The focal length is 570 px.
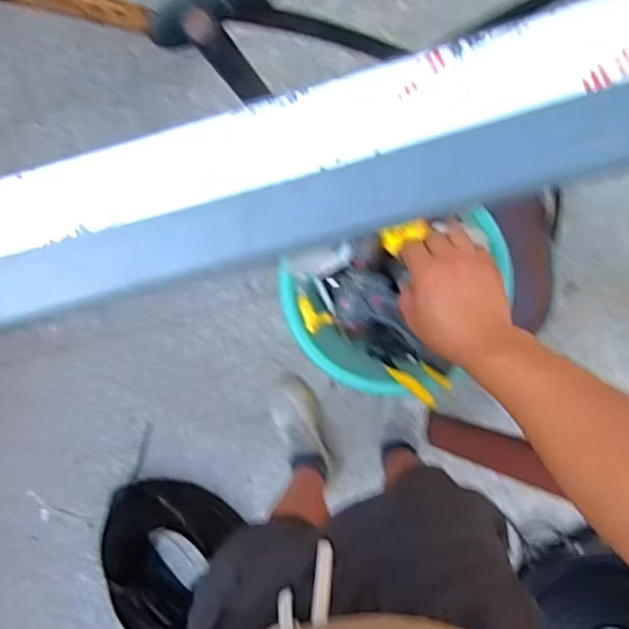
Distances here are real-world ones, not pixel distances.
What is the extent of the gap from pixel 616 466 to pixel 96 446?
1354 millimetres

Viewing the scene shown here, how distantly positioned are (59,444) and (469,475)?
105.0 cm

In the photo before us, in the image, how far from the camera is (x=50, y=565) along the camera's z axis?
151.1 centimetres

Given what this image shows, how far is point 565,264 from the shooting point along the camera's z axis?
1279 millimetres

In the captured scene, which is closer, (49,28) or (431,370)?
(431,370)

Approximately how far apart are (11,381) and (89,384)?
8.57 inches

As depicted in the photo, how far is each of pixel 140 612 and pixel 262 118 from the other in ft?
4.938

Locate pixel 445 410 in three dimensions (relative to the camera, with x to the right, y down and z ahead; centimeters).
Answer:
(31.5, 23.1, 136.8)

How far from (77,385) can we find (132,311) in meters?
0.255

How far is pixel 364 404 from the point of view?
52.54 inches

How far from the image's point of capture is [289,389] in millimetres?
1382

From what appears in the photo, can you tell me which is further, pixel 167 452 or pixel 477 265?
pixel 167 452

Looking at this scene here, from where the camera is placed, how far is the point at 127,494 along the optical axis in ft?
4.754

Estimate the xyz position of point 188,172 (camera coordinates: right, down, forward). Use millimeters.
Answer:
(-46, -52, 207)

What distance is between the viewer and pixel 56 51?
4.636 feet

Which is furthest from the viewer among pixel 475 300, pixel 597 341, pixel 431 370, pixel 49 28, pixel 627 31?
pixel 49 28

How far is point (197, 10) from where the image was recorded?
505 millimetres

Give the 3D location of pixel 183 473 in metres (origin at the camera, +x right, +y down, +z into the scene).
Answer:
(-0.333, 0.404, 1.449)

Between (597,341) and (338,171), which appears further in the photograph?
(597,341)

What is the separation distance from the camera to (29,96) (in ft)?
4.724

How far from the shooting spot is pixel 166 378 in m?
1.439

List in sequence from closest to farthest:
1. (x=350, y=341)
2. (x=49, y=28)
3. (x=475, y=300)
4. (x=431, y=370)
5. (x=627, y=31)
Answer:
(x=627, y=31) → (x=475, y=300) → (x=431, y=370) → (x=350, y=341) → (x=49, y=28)

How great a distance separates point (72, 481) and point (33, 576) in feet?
0.940
